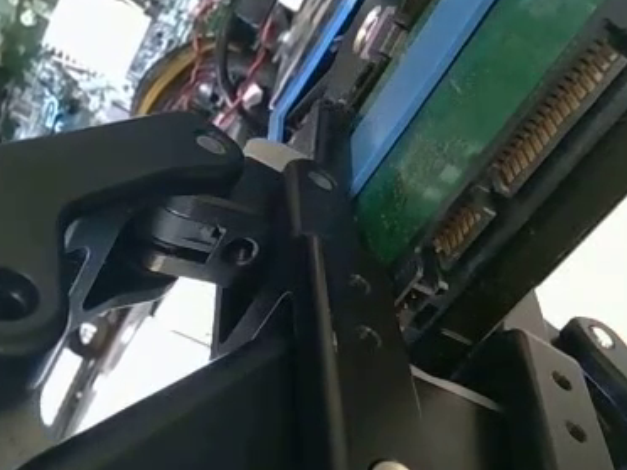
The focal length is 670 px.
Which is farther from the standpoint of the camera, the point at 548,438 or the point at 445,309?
the point at 445,309

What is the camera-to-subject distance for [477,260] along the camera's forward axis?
105 millimetres

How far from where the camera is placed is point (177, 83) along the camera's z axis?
310mm

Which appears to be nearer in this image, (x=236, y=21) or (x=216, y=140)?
(x=216, y=140)

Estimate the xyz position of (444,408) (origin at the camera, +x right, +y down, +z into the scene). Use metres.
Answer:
(0.018, 0.024, 0.092)

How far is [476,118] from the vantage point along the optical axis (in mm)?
108

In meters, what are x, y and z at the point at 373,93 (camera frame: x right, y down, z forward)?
(0.013, -0.031, 0.144)

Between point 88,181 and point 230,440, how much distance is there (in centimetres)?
3.9

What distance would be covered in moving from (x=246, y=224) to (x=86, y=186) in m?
0.029

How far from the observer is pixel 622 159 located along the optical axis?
9.1cm

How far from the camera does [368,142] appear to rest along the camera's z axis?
0.438ft

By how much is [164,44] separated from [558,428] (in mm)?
323

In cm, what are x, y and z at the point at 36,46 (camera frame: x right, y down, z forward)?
(-15.1, -10.3, 36.6)

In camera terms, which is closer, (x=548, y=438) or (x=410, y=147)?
(x=548, y=438)

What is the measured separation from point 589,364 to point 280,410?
62 millimetres

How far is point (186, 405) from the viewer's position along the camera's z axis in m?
0.073

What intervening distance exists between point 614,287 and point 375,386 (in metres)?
0.427

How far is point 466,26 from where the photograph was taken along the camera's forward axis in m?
0.115

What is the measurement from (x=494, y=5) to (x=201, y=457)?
3.45 inches

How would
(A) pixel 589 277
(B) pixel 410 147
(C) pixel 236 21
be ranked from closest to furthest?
1. (B) pixel 410 147
2. (C) pixel 236 21
3. (A) pixel 589 277

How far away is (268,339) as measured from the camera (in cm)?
8.7

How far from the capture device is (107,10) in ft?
1.143

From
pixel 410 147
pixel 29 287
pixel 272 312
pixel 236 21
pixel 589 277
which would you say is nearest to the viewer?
pixel 29 287
